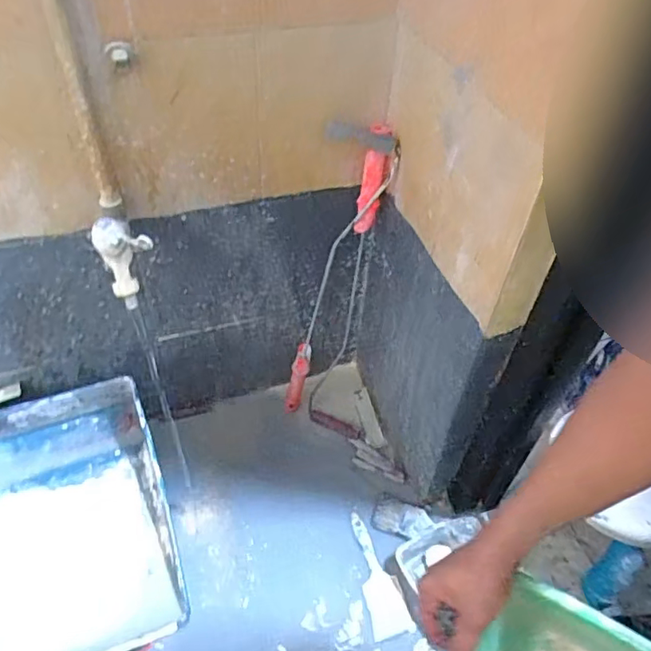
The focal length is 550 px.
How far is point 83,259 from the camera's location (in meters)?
0.82

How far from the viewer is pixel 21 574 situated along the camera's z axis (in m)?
0.74

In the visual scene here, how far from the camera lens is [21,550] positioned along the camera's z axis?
757mm

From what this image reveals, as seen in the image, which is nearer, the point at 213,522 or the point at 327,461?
the point at 213,522

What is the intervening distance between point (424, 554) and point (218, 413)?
0.49m

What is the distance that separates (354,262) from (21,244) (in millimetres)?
546

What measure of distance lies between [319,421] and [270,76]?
681mm

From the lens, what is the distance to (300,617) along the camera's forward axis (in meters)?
0.91

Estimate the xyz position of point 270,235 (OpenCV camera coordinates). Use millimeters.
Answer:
(-91, -150, 919)

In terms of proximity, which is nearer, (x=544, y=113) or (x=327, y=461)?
(x=544, y=113)

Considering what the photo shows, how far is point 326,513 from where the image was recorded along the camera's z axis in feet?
3.38

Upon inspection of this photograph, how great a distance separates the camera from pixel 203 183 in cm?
80.4

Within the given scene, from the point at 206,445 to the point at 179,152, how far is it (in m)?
0.60

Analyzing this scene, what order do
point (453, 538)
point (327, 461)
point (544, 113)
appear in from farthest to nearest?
point (327, 461) → point (453, 538) → point (544, 113)

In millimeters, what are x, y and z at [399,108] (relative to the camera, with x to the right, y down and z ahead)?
(104, -305, 773)

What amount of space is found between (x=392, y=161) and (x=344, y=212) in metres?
0.14

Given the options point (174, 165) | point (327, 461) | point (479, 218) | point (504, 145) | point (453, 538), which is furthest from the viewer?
point (327, 461)

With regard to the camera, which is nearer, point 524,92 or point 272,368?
point 524,92

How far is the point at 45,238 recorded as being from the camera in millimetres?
771

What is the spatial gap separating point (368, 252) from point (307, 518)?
50.5 centimetres

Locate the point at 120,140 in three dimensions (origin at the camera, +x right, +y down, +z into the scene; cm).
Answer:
(-26.7, -24.2, 72.0)

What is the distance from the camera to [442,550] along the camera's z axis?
97.9 centimetres

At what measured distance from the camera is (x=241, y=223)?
0.88 m
